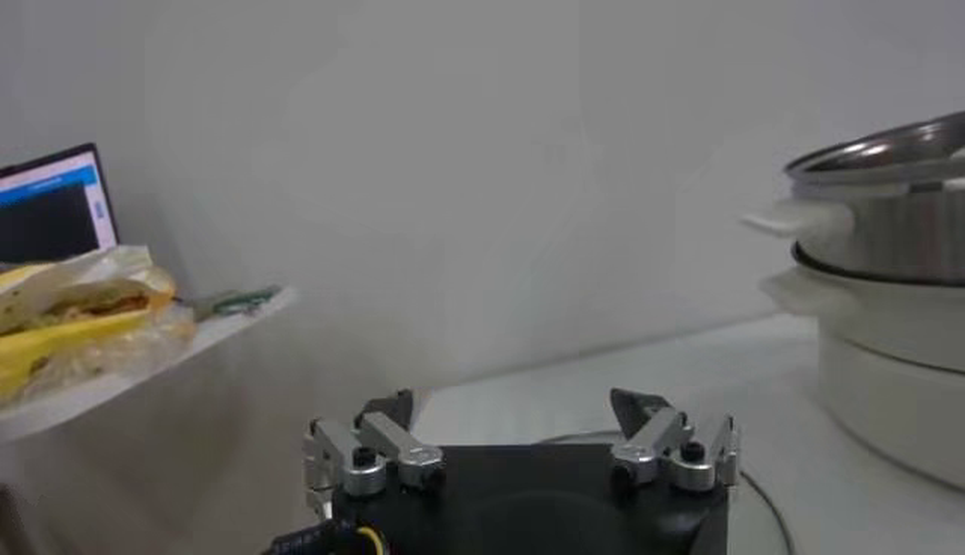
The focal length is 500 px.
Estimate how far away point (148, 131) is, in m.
0.72
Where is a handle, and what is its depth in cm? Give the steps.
Position in the image: (795, 219)
Endpoints: (742, 218), (854, 218)
Apparent span = 854 − 742 = 112 px
Real span ≈ 7.7 cm
Depth = focal length × real span / apparent span = 500 × 7.7 / 112 = 34.4 cm
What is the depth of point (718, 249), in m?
0.67
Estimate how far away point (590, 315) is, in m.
0.71
